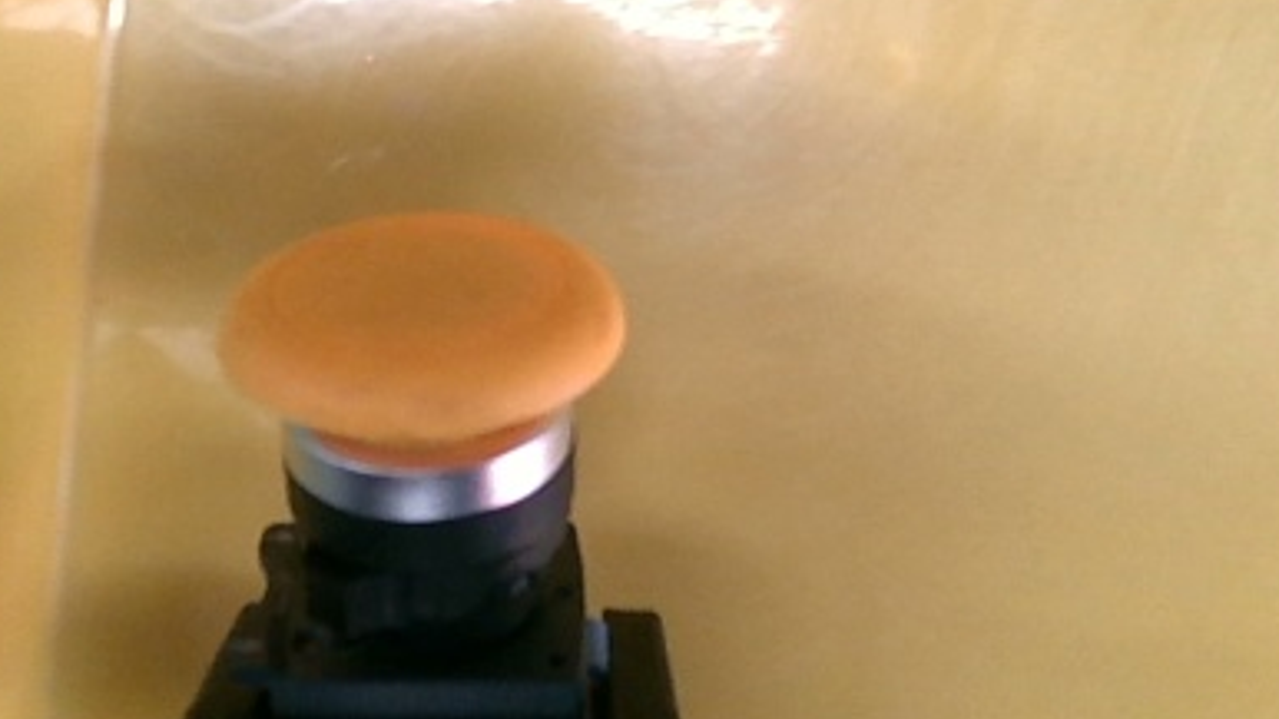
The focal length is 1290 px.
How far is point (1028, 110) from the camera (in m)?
0.184
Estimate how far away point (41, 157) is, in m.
0.162
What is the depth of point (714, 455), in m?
0.187
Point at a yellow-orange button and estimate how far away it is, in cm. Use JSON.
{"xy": [419, 339], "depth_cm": 12.4}
